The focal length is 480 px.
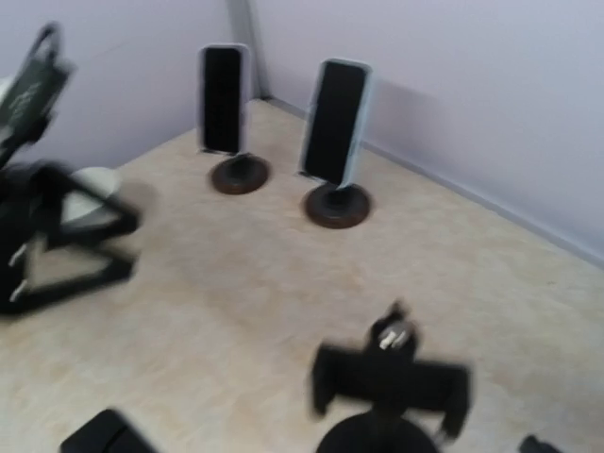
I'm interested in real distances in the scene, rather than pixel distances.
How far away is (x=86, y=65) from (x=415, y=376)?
70.8 cm

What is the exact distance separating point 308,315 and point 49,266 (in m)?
0.364

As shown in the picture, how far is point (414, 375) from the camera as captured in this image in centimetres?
20.9

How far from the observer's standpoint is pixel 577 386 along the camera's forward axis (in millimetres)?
414

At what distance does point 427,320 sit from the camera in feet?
1.621

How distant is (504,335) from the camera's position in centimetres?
46.9

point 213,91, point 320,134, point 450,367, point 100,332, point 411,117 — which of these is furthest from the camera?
point 411,117

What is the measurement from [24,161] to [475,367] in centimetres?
70.5

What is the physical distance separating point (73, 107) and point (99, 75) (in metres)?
0.066

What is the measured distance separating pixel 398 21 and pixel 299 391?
48.1 cm

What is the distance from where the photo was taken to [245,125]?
643 millimetres

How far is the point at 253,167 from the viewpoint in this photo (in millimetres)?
716

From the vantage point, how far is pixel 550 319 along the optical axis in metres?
0.476

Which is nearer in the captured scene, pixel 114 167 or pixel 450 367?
pixel 450 367

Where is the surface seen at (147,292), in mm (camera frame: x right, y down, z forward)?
(-180, 78, 561)

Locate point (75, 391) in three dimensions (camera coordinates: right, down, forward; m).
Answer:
(-0.233, 0.172, 0.463)

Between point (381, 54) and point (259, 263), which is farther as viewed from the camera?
point (381, 54)

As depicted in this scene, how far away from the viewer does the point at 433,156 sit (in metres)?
0.691

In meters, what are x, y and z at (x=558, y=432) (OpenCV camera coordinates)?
(0.235, 0.186, 0.383)

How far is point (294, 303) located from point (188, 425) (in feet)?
0.574

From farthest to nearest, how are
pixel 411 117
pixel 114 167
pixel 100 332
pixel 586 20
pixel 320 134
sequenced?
pixel 114 167, pixel 411 117, pixel 320 134, pixel 100 332, pixel 586 20

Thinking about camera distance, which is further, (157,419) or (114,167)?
(114,167)

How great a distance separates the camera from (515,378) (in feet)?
1.411
